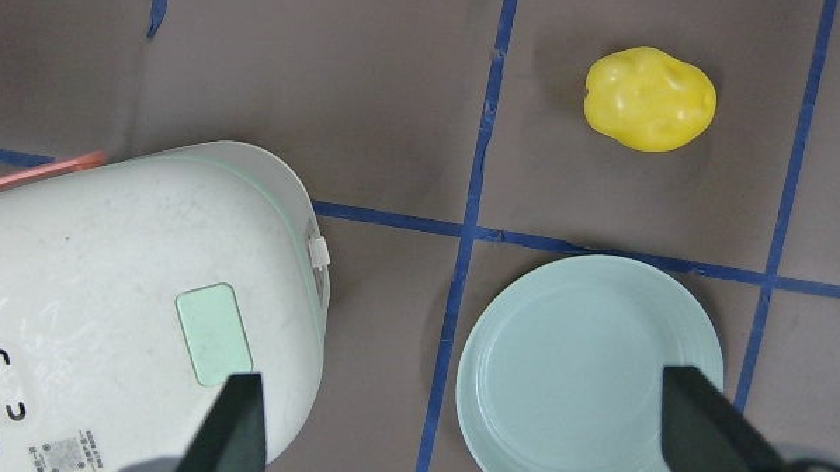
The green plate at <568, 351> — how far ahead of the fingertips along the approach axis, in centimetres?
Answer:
32.1
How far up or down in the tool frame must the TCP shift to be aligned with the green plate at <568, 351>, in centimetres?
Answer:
12.7 down
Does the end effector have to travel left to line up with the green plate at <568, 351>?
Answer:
nope
